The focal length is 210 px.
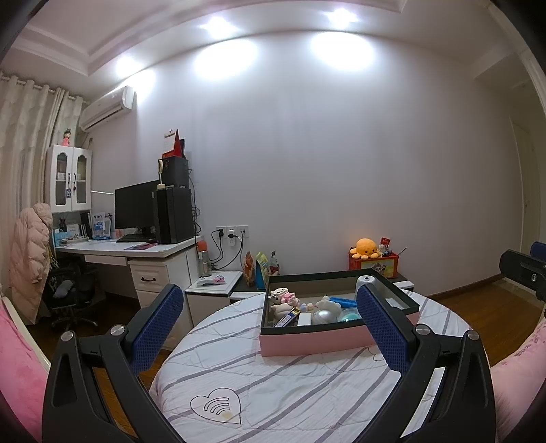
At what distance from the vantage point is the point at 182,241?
1.34 meters

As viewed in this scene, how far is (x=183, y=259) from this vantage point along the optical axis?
49.84 inches

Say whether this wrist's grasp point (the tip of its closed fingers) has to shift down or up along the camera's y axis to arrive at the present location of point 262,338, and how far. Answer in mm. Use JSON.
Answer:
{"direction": "down", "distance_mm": 142}

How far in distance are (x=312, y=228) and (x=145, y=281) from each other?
117.9cm

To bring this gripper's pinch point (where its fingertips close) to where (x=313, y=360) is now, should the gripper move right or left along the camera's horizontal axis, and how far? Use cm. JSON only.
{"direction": "right", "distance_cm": 7.1}

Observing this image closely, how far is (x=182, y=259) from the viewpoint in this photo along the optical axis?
4.153 feet

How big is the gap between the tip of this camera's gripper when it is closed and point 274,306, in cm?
29.9

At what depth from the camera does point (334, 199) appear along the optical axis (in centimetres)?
145.7

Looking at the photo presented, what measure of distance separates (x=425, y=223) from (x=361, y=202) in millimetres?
628

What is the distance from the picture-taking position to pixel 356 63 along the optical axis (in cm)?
131.0

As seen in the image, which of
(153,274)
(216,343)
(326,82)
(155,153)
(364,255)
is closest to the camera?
(216,343)

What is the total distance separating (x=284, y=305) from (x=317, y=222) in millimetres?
1157

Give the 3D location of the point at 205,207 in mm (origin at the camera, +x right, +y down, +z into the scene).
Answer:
(-484, -130, 1571)

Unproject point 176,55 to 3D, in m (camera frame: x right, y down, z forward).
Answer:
(-0.934, -1.738, 1.474)

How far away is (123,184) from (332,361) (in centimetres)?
212.9

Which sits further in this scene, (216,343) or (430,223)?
(430,223)

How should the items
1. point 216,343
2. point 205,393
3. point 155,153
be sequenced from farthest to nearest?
point 155,153
point 216,343
point 205,393

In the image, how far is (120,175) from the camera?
1656mm

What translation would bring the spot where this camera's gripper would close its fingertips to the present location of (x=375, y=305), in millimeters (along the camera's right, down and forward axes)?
(51, 4, -45)

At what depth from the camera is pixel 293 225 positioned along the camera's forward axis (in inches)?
59.33

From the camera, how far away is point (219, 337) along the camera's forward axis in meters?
0.35

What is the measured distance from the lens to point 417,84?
1.25m

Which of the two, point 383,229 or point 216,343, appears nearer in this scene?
point 216,343

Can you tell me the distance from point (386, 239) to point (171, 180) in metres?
1.59

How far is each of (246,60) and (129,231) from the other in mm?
1869

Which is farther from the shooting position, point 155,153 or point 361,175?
point 155,153

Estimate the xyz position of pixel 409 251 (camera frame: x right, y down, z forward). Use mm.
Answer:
(1146, 217, 1418)
